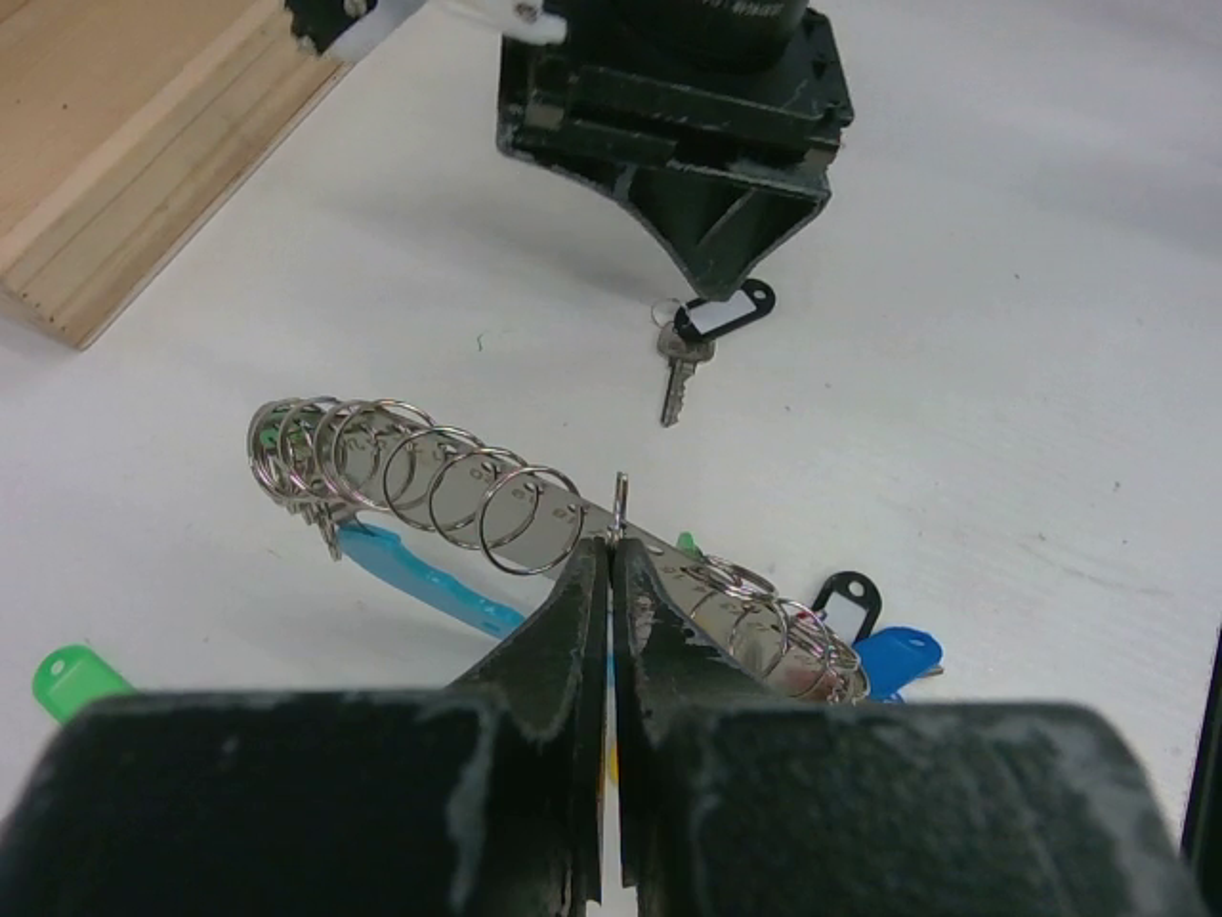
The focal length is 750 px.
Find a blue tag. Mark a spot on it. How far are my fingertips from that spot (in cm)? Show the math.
Where the fingertips would meet: pixel (610, 553), depth ≈ 14.9 cm
Blue tag: pixel (898, 654), depth ≈ 25.1 cm
Forward = object depth − fingertip depth = 25.1 − 14.9 = 10.2 cm
Right of the fingertips ≈ 9.6 cm
Down from the fingertips ≈ 4.8 cm
Distance = √(forward² + right² + down²) = √(10.2² + 9.6² + 4.8²) = 14.8 cm
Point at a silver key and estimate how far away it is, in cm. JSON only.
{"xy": [684, 354], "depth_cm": 32.1}
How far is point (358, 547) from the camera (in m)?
0.209
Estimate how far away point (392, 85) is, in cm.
41.1
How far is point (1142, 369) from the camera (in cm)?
30.9
